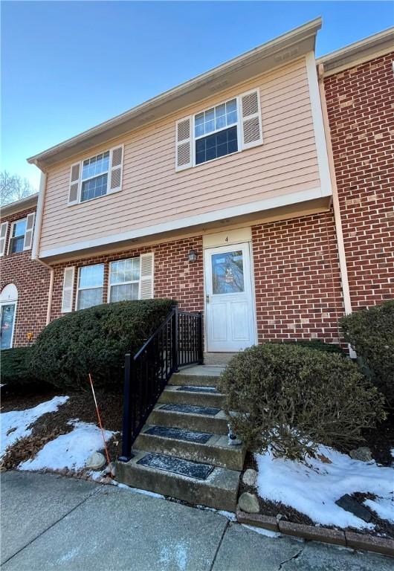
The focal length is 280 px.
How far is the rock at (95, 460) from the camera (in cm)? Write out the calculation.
Edges: (86, 461), (106, 460)
True span ≈ 23.3 cm
Span in pixels = √((106 - 86)² + (461 - 460)²) = 20 px
Depth = focal length × true span / span in pixels = 280 × 23.3 / 20 = 326.2 cm
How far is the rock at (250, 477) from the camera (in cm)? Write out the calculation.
Edges: (249, 468), (249, 487)
True span ≈ 16.7 cm
Span in pixels = 487 - 468 = 19 px
Depth = focal length × true span / span in pixels = 280 × 16.7 / 19 = 246.1 cm
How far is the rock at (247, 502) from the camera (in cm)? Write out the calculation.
Edges: (237, 505), (259, 505)
True span ≈ 17.9 cm
Span in pixels = 259 - 237 = 22 px
Depth = focal length × true span / span in pixels = 280 × 17.9 / 22 = 227.8 cm
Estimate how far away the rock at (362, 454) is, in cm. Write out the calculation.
Edges: (349, 454), (372, 454)
True span ≈ 23.9 cm
Span in pixels = 372 - 349 = 23 px
Depth = focal length × true span / span in pixels = 280 × 23.9 / 23 = 291.0 cm
